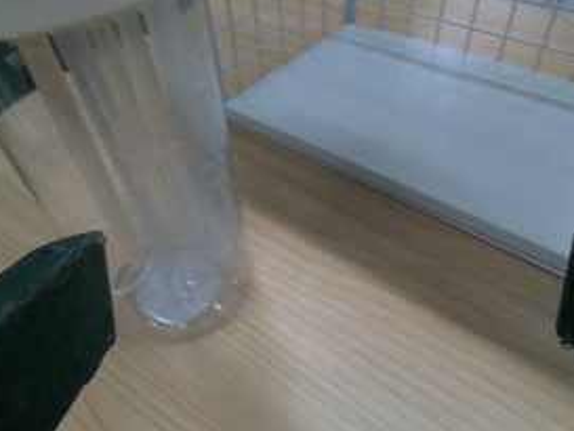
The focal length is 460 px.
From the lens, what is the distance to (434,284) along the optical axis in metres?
0.22

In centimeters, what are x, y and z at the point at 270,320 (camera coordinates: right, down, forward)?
(-0.8, 4.9, 21.4)

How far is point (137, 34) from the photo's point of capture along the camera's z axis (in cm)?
11.8

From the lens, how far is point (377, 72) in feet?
1.16

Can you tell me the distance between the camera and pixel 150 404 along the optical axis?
191 millimetres

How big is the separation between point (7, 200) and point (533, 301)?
303mm

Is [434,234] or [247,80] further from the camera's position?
[247,80]

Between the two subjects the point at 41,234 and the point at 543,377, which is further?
the point at 41,234

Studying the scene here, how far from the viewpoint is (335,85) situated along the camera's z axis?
34.5cm

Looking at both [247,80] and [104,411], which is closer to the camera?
[104,411]

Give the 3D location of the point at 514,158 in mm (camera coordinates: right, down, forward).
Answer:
(136, -34, 269)

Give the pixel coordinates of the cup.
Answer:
[156,175]

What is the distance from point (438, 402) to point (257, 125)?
204 millimetres

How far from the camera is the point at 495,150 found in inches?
10.91

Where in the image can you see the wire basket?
(501,131)

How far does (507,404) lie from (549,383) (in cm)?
2.1

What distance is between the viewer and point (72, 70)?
116mm

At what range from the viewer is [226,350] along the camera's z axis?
0.21 meters

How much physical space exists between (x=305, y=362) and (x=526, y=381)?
3.56 inches
